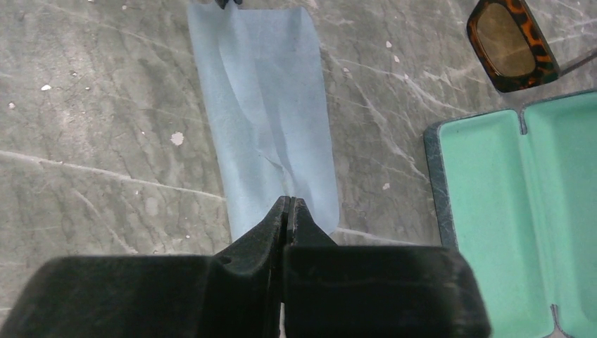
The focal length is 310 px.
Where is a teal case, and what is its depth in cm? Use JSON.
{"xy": [512, 161], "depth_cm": 20.9}
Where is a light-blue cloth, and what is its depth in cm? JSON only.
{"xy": [255, 46], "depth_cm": 18.1}
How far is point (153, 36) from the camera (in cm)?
16.8
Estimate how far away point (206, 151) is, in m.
0.174
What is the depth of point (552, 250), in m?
0.206
